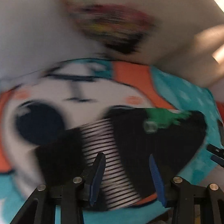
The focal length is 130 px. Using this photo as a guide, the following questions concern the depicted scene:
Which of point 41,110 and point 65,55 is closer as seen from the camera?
point 41,110

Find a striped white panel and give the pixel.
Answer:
[108,157]

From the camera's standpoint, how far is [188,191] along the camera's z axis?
0.052 metres

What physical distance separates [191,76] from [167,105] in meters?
0.308

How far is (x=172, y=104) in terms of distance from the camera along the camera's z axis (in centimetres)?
36.1

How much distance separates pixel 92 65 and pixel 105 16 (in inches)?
5.40

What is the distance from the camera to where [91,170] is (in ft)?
0.280

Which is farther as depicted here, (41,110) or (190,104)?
(190,104)

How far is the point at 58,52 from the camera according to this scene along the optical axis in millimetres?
210

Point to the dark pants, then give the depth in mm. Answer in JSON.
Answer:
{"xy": [160, 140], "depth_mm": 261}

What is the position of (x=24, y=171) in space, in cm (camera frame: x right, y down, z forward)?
(-13.7, 8.4, 14.0)

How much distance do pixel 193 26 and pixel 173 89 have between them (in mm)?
265

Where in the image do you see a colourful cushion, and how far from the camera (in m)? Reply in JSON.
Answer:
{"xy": [112, 25], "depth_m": 0.186}

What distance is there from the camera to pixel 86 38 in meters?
0.238

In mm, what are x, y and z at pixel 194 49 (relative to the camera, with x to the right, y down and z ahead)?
(285, -235, 336)

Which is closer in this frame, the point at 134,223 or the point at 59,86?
the point at 134,223

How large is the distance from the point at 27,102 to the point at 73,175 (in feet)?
0.494

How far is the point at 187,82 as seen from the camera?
0.509 meters

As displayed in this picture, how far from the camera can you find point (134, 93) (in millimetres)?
305

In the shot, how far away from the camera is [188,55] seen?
0.366 m
